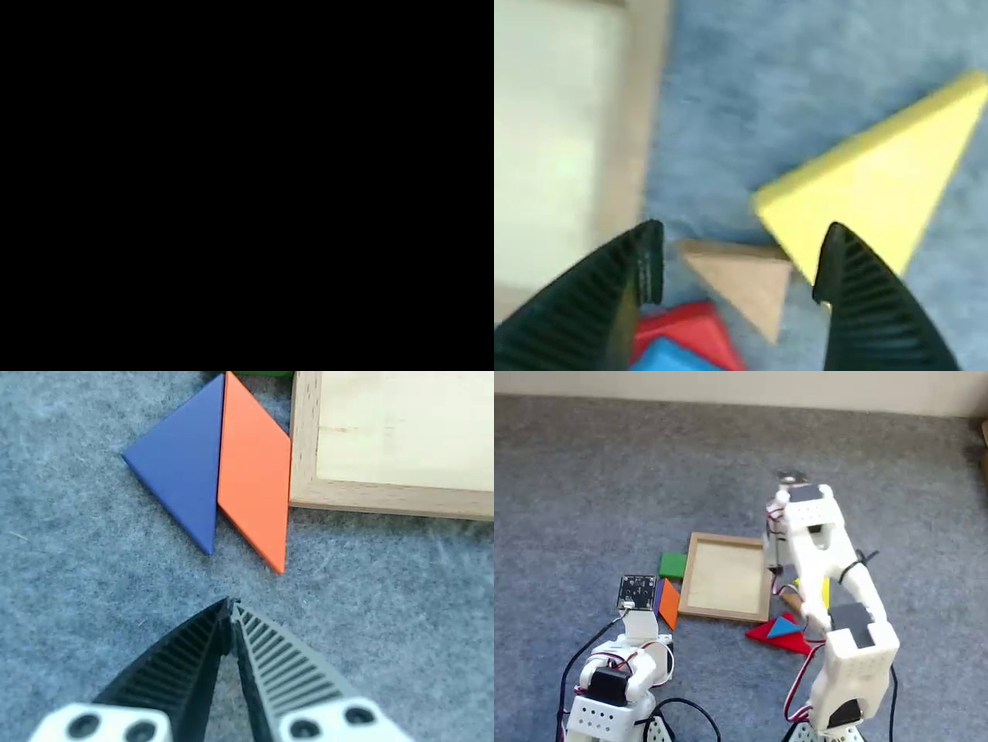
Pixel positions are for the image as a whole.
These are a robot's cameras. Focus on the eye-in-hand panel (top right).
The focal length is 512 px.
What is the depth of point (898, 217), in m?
0.146
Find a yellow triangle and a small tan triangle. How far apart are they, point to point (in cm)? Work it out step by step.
Yellow triangle: at (878, 181), depth ≈ 14.0 cm
Small tan triangle: at (743, 282), depth ≈ 15.7 cm
Offset in the image plane ≈ 4.8 cm
Depth offset = 15.7 - 14.0 = 1.7 cm
Straight-line distance = √(offset in the image plane² + depth offset²) = √(4.8² + 1.7²) = 5.1 cm
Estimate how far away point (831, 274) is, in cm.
10.4
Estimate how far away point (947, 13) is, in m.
0.126
